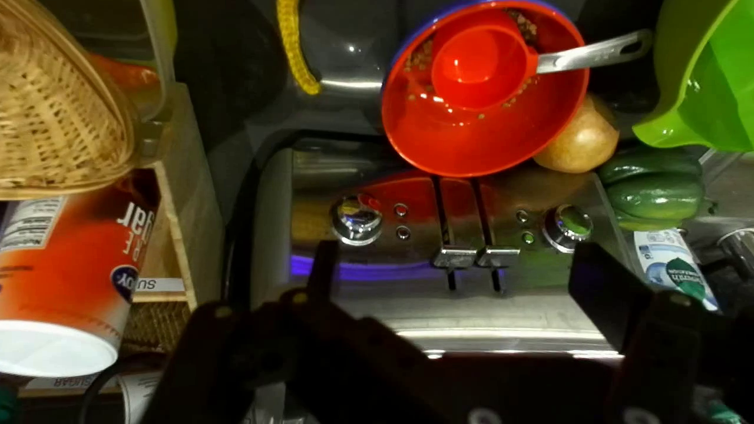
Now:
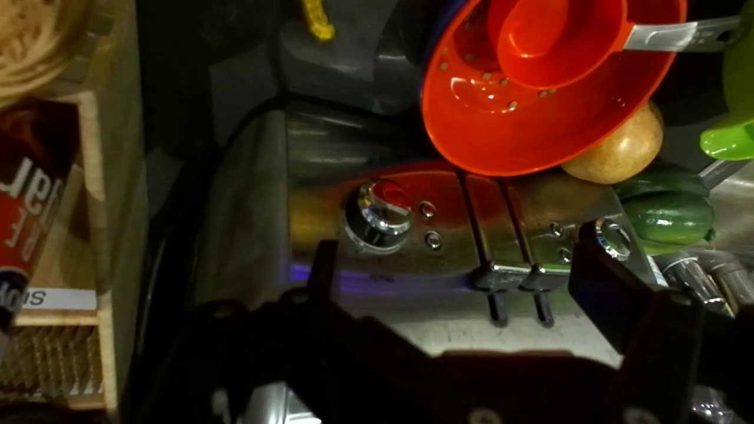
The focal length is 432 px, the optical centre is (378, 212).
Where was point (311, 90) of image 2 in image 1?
[317, 126]
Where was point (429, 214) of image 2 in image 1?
[401, 213]
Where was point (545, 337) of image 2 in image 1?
[498, 304]
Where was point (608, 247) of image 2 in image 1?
[565, 230]
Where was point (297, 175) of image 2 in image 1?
[298, 194]
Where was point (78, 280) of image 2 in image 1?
[174, 271]
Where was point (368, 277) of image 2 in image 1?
[347, 263]
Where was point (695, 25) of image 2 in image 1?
[595, 46]
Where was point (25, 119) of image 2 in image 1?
[128, 179]
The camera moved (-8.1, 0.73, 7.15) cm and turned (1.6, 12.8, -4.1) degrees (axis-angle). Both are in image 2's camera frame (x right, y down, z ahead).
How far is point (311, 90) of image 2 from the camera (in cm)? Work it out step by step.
Match in image 1: (317, 126)
Lens distortion: small
Corrected for the turn = (317, 126) rotated by (-1.6, -12.8, 4.1) degrees = (221, 126)
Disparity in x = 221 - 311 = -90 px
Pixels from centre = 221 - 378 = -157 px
Depth = (focal length · move right - pixels from centre · move ahead) / disparity = (432 · (-8.1) - (-157) · 7.15) / (-90) = (-3499.2 - (-1122.55)) / (-90) = -2376.65 / (-90) = 26.4 cm
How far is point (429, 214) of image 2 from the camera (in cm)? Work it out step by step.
Match in image 1: (401, 213)
Lens distortion: small
Corrected for the turn = (401, 213) rotated by (-1.6, -12.8, 4.1) degrees = (303, 223)
Disparity in x = 303 - 429 = -126 px
Pixels from centre = 303 - 378 = -75 px
Depth = (focal length · move right - pixels from centre · move ahead) / disparity = (432 · (-8.1) - (-75) · 7.15) / (-126) = (-3499.2 - (-536.25)) / (-126) = -2962.95 / (-126) = 23.5 cm
